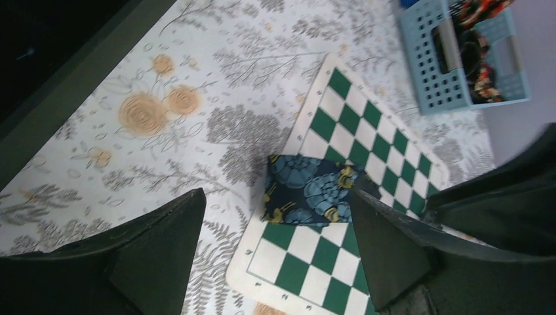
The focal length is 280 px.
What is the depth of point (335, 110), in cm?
39.1
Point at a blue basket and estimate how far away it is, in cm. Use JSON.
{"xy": [440, 88], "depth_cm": 46.8}
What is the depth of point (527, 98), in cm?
58.1
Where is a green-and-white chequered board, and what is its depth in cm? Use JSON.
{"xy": [296, 270], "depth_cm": 32.0}
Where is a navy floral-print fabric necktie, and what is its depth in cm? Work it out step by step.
Position in the image: (309, 183)
Edge pixels: (319, 226), (325, 160)
Span in pixels = sqrt((325 - 319)^2 + (226 - 160)^2) = 66 px
Actual span: about 6.5 cm
Depth = focal length * actual span / span in pixels = 280 * 6.5 / 66 = 27.6 cm
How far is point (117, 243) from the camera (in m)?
0.078
